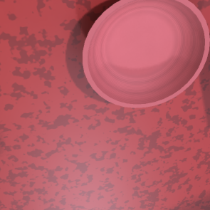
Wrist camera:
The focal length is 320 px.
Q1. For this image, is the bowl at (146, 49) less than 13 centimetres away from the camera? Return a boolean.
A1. False

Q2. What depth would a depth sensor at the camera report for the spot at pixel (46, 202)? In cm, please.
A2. 28.2 centimetres.

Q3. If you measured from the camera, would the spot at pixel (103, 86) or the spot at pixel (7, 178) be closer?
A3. The spot at pixel (103, 86).

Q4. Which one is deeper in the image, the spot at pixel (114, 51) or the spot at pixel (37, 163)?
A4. The spot at pixel (37, 163).

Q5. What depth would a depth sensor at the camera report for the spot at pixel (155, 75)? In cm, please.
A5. 21.5 centimetres.

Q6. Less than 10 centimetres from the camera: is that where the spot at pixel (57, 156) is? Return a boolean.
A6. False

